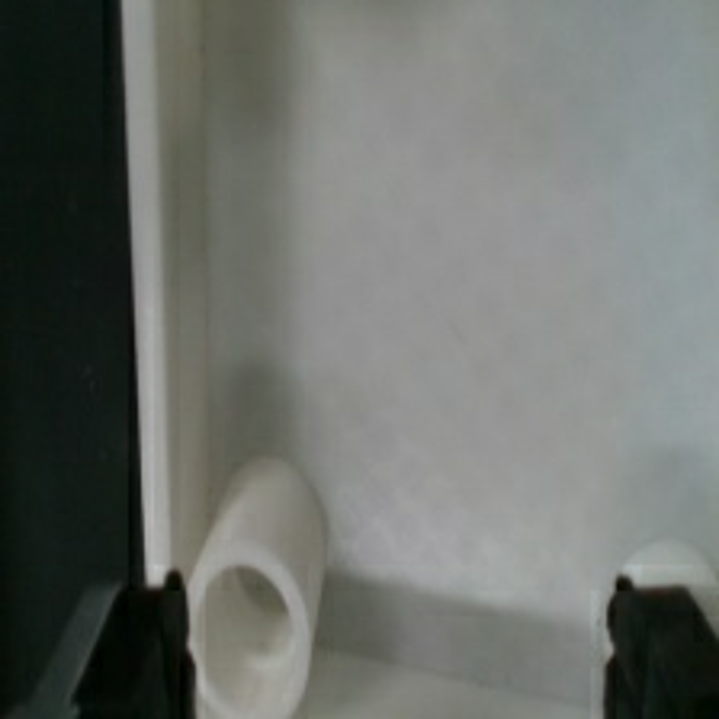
Operator: Distance of the spot at pixel 579,261 from the lens?
Robot: 5.1 inches
Operator: How much distance separates the camera from the spot at pixel 605,312?
Robot: 5.2 inches
Operator: Depth estimate for the spot at pixel 210,152, please.
Robot: 5.2 inches
Operator: Depth reading at the spot at pixel 361,290?
Robot: 5.4 inches
Operator: depth of the spot at pixel 479,332
Robot: 5.4 inches
Operator: Tell me how far into the scene the spot at pixel 235,511 sits, measured from the camera.
Robot: 5.2 inches
Operator: What's the z-distance of the spot at pixel 589,251 from the camera?
Robot: 5.1 inches
